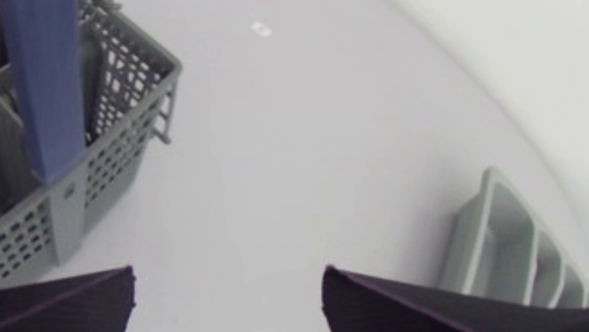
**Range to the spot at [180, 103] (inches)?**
Close to 12 inches.

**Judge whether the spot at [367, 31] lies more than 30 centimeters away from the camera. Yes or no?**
Yes.

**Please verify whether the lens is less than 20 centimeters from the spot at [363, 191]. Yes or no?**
No.

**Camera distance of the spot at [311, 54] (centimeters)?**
Around 42 centimeters.

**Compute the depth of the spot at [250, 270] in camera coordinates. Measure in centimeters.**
27 centimeters, roughly.

